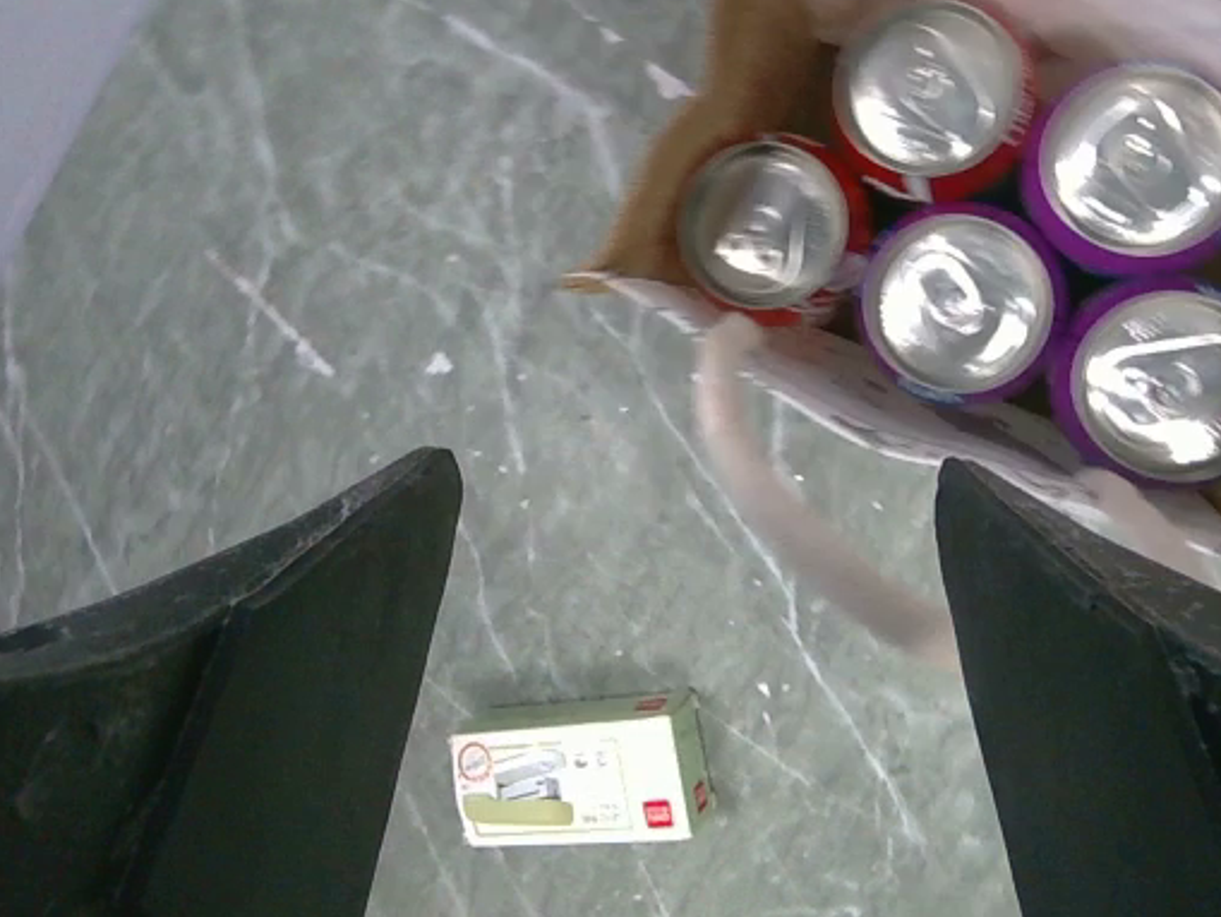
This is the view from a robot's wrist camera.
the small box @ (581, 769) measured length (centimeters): 11.7
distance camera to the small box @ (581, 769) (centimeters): 41.7
